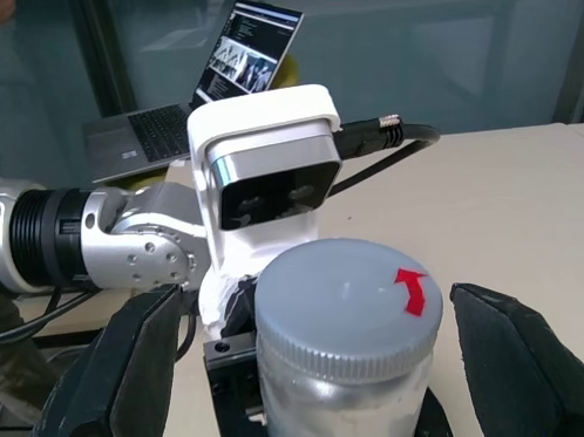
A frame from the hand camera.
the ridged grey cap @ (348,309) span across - 4.1 centimeters.
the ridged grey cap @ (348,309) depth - 10.4 centimeters.
